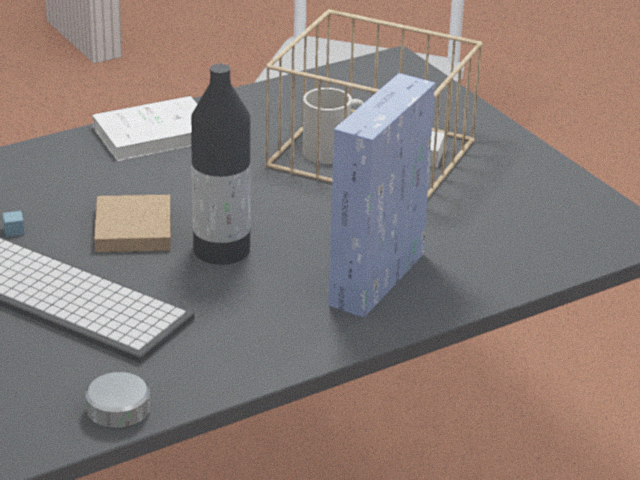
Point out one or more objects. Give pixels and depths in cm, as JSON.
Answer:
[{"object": "box", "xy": [380, 193], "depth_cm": 232.5}, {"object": "keyboard", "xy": [86, 303], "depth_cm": 239.3}]

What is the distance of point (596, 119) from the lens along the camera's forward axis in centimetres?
463.8

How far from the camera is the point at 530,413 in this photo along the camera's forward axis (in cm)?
350.4

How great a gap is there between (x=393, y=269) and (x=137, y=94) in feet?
7.795

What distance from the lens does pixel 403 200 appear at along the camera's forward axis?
241.2 centimetres

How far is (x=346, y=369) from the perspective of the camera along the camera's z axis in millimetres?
2304

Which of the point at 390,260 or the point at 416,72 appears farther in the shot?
the point at 416,72

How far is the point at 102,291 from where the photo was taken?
7.940 ft

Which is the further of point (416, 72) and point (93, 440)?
point (416, 72)

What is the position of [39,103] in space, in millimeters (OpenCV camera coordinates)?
(-789, -384, 4639)

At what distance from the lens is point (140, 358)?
7.513ft

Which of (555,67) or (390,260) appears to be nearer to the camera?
(390,260)

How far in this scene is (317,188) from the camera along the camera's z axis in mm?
2714

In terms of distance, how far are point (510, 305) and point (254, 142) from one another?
2.040ft

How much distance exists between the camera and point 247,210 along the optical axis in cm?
249.3

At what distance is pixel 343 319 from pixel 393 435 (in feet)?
3.539

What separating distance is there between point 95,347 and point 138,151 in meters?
0.549

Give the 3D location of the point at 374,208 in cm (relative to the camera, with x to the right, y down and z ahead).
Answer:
(7.7, -4.4, 232.1)
